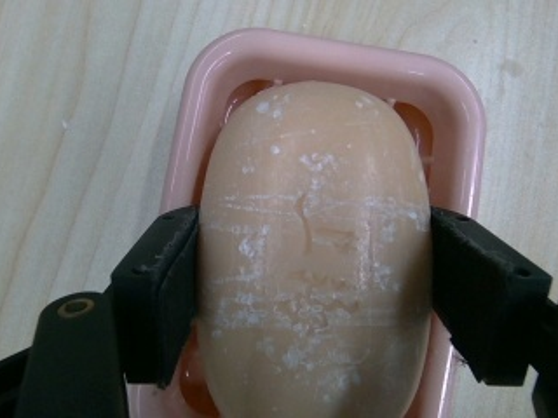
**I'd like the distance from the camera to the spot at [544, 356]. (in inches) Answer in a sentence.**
The distance between the lens and the spot at [544, 356] is 2.6 in.

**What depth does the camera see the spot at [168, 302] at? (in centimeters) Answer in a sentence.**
The distance from the camera to the spot at [168, 302] is 7.0 cm.

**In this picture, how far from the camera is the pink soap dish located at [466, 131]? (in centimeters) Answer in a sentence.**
The pink soap dish located at [466, 131] sits 11.4 cm from the camera.

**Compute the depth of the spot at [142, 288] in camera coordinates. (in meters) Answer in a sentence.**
The distance from the camera to the spot at [142, 288] is 0.065 m.

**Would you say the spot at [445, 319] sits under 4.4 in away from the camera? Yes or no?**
yes

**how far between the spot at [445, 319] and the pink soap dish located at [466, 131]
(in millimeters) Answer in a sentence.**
The estimated distance from the pink soap dish located at [466, 131] to the spot at [445, 319] is 60 mm.

